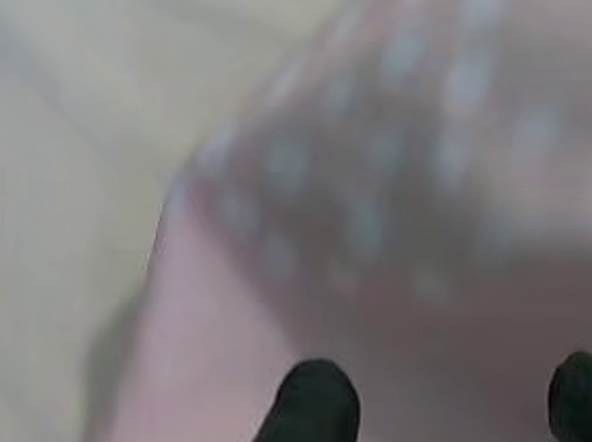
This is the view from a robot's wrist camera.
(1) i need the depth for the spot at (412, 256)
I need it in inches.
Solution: 9.1
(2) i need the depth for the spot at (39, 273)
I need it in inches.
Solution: 13.5
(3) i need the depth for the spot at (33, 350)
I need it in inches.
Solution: 12.4
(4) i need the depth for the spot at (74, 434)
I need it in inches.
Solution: 11.3
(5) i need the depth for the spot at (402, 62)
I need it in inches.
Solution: 9.1
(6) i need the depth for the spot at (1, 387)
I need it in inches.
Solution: 12.1
